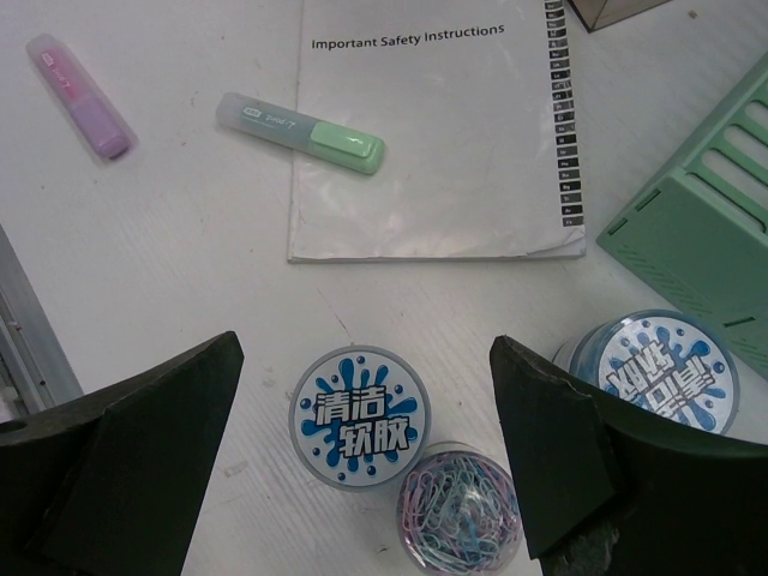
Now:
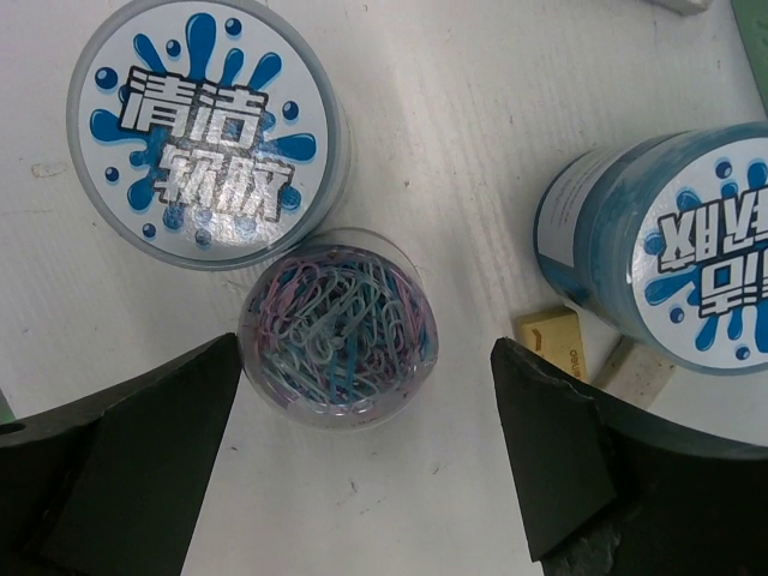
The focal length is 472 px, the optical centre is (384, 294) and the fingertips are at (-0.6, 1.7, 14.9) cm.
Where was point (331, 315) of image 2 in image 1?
[448, 501]
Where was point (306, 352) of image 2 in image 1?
[441, 532]
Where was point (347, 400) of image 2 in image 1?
[479, 560]
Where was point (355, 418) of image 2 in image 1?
[487, 572]
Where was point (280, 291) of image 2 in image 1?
[411, 496]
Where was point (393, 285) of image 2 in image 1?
[478, 467]
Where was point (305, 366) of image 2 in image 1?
[444, 543]
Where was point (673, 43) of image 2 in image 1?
[579, 273]
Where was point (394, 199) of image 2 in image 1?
[455, 416]
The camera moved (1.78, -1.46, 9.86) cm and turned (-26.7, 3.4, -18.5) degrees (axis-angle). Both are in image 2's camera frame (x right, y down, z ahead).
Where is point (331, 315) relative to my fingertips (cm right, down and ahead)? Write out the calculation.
Match in image 1: (448, 501)
Lens distortion: small
Without the rotation = (448, 501) rotated by (26.7, -3.4, 18.5) degrees = (386, 276)
Parallax in x = 386 - 331 = 55 px
Pixels from centre = 386 - 384 = 2 px
Depth = (focal length · move right - pixels from centre · move ahead) / parallax = (472 · 1.78 - 2 · 9.86) / 55 = (840.16 - 19.72) / 55 = 820.44 / 55 = 14.9 cm
Right of the camera = (x - centre x) · depth / focal length = (331 - 384) · 14.9 / 472 = -1.7 cm
Down from the camera = (y - centre y) · depth / focal length = (315 - 294) · 14.9 / 472 = 0.7 cm
Offset = (right, down, depth) - fingertips = (-1.7, 0.7, 14.9) - (-0.6, 1.7, 14.9) = (-1.1, -1.0, 0.0) cm
Would closing now pinch that exact spot? maybe
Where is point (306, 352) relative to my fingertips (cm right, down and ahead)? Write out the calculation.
Match in image 1: (441, 532)
Lens distortion: small
Without the rotation = (441, 532) rotated by (26.7, -3.4, 18.5) degrees = (372, 298)
Parallax in x = 372 - 306 = 66 px
Pixels from centre = 372 - 384 = -12 px
Depth = (focal length · move right - pixels from centre · move ahead) / parallax = (472 · 1.78 - (-12) · 9.86) / 66 = (840.16 - (-118.32)) / 66 = 958.48 / 66 = 14.5 cm
Right of the camera = (x - centre x) · depth / focal length = (306 - 384) · 14.5 / 472 = -2.4 cm
Down from the camera = (y - centre y) · depth / focal length = (352 - 294) · 14.5 / 472 = 1.8 cm
Offset = (right, down, depth) - fingertips = (-2.4, 1.8, 14.5) - (-0.6, 1.7, 14.9) = (-1.8, 0.1, -0.4) cm
Would closing now pinch that exact spot? yes
